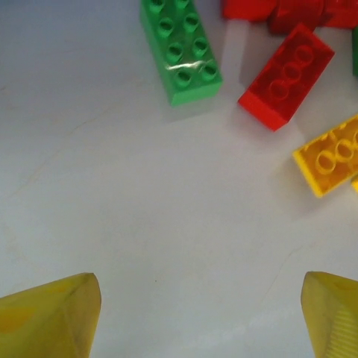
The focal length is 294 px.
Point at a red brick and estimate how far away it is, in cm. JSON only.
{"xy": [287, 74], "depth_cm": 18.3}
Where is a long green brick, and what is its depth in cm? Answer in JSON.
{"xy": [181, 49], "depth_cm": 16.7}
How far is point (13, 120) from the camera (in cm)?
16.5
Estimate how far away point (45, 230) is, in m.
0.160
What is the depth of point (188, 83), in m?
0.167
